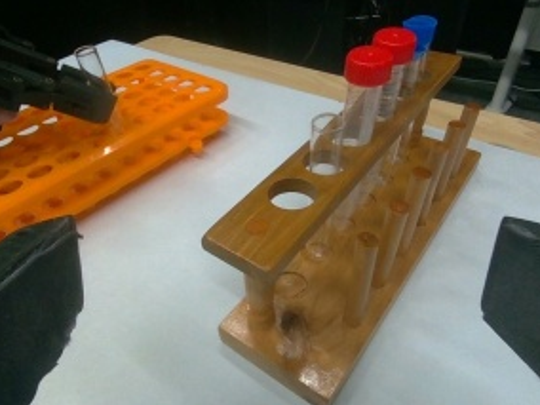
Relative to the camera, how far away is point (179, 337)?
0.757 ft

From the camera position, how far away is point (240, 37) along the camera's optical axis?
161.2cm

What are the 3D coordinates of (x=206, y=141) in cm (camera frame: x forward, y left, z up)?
(39.0, 6.1, 5.8)

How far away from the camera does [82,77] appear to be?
0.281 m

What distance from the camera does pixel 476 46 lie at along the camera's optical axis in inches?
78.63

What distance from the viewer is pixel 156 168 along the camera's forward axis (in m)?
0.359

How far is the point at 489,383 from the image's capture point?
8.23 inches

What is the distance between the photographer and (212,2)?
1.550 m

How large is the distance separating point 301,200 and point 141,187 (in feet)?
0.435

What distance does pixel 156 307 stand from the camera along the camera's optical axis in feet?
0.810

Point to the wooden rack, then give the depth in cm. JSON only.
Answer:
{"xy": [350, 217], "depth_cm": 27.6}

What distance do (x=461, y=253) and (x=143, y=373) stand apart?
207 millimetres

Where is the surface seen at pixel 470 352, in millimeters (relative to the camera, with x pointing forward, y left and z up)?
(221, -104, -78)

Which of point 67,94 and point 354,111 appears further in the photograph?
point 67,94

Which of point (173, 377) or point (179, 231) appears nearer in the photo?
point (173, 377)

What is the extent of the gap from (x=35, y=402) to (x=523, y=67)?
7.184 feet

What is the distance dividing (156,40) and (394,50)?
22.12 inches

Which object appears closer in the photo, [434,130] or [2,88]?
[2,88]
